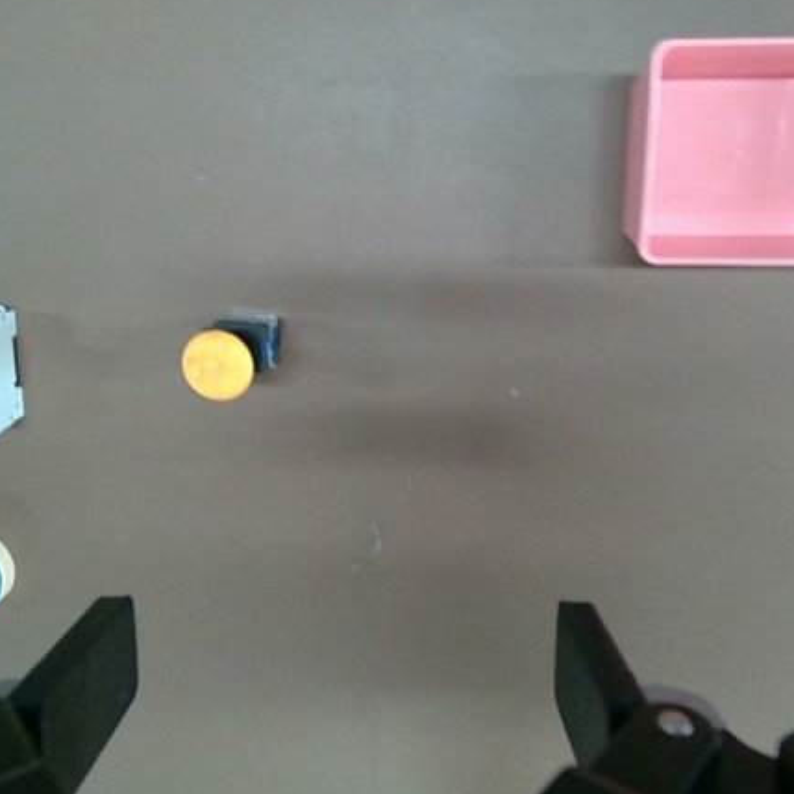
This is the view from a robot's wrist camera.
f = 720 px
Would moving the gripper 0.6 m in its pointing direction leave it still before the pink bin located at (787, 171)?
no

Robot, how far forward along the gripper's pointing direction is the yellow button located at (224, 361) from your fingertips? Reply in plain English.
Counting only the direction the gripper points, the yellow button located at (224, 361) is ahead of the jaw tips by 0.230 m.

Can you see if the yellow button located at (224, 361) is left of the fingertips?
yes

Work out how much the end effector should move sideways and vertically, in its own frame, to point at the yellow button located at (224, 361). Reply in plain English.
In the gripper's frame, pointing the fingers straight at the yellow button located at (224, 361) calls for a shift of 0.082 m to the left and 0.033 m up.

